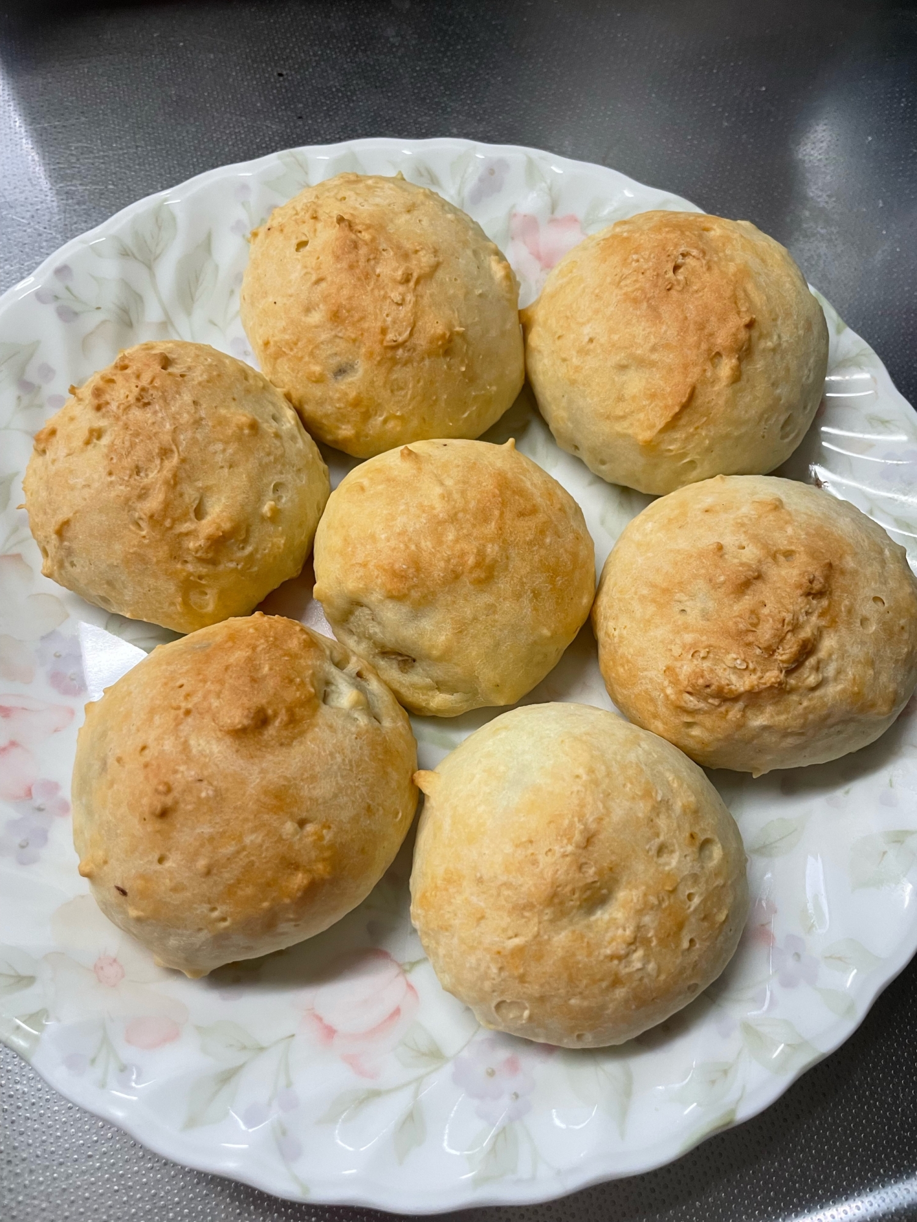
The camera is separated from the baked bun located at 239,792 by 23.9 cm.
The camera is separated from the surface at 159,921 by 24.2 cm.
The camera is separated from the surface at 507,896 by 24.0 cm.
